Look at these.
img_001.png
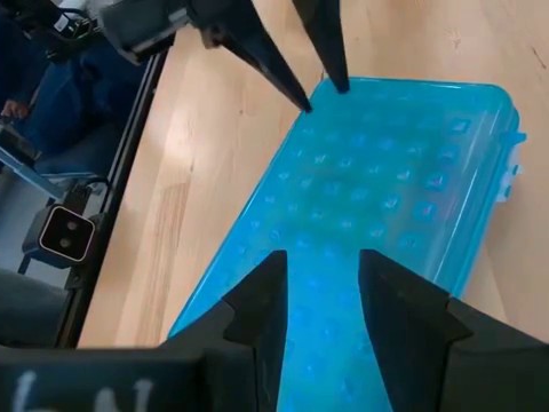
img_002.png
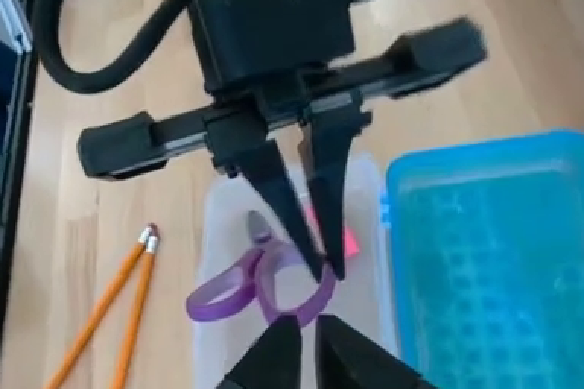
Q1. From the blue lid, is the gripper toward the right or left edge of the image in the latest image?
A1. left

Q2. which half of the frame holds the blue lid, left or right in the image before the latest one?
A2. right

